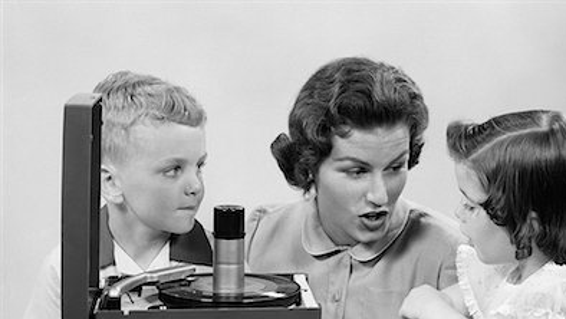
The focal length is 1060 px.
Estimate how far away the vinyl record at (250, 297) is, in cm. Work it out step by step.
Opposite edges: (158, 290), (300, 290)
Physical span ≈ 18.5 cm
Apparent span = 300 - 158 = 142 px
Distance from the camera = focal length * physical span / apparent span = 1060 * 18.5 / 142 = 138.1 cm
